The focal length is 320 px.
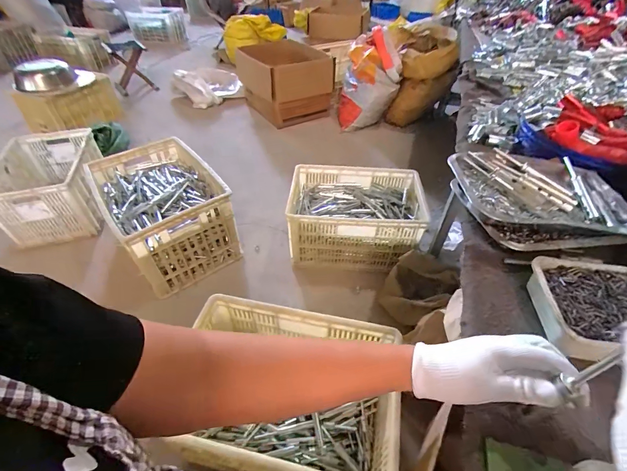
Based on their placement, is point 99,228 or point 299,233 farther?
point 99,228

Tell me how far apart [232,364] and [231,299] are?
47.4cm

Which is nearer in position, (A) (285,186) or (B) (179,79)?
(A) (285,186)

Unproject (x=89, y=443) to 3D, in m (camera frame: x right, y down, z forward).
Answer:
(-0.135, 0.125, 0.189)

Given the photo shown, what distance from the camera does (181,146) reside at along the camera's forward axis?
4.074 ft

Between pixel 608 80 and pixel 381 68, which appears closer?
pixel 608 80

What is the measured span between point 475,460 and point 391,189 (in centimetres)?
100.7

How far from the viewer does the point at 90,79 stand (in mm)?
1801

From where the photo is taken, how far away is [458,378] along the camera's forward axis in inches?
11.59

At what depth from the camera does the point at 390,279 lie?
1054 millimetres

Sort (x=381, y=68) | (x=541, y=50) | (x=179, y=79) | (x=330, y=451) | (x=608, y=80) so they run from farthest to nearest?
(x=179, y=79)
(x=381, y=68)
(x=541, y=50)
(x=608, y=80)
(x=330, y=451)

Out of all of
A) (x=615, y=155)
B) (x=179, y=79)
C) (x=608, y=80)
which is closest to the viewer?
(x=615, y=155)

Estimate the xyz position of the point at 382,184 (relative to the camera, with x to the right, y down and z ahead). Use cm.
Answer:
(26.4, -19.7, 121.1)

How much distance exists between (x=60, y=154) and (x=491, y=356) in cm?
170.2

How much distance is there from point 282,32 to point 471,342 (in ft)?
8.935

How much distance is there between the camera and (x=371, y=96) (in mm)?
1828

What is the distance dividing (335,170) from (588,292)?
3.027 ft

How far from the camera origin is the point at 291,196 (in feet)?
3.599

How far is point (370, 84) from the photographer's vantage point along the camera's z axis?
1.776 m

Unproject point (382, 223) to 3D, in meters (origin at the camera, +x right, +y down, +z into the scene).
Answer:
(0.219, -0.037, 1.004)

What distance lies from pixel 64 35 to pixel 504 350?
293.8cm

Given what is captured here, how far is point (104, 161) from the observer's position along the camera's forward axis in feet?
3.762

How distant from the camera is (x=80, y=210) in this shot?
3.820 feet
